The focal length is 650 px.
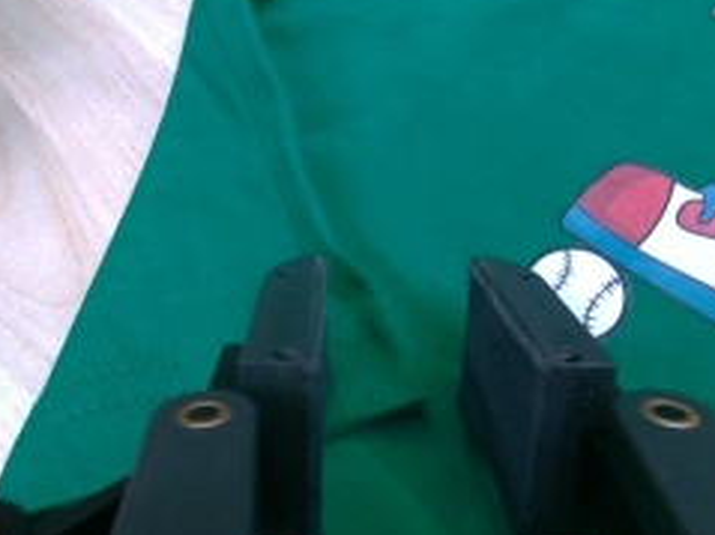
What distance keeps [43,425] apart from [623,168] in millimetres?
118

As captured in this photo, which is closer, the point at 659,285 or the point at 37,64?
the point at 659,285

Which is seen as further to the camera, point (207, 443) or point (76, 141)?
point (76, 141)

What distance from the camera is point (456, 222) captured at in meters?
0.123

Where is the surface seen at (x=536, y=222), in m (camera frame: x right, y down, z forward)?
(0.033, -0.008, 0.121)

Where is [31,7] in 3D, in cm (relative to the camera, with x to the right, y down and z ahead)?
(-8.1, -6.5, 15.8)

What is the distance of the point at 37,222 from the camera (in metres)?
0.135

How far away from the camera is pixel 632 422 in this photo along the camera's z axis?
6.5cm

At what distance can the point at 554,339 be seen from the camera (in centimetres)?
7.4

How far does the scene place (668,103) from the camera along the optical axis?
0.127m

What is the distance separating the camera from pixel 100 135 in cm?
14.1

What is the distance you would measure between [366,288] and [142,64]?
0.077 metres

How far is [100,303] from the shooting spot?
12.5cm

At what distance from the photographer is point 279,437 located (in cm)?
7.1

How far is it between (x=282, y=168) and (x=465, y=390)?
0.060 m

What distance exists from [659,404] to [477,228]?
5.9cm

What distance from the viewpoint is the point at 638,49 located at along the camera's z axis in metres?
0.132

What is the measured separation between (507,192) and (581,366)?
0.061 metres

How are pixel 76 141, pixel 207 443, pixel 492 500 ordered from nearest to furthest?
pixel 207 443, pixel 492 500, pixel 76 141

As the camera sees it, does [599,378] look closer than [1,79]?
Yes

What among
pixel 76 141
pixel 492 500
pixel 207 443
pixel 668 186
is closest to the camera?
pixel 207 443

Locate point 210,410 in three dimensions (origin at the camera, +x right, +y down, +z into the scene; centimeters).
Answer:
(-1.5, 1.5, 6.7)

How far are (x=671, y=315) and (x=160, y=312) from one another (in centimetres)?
9.2
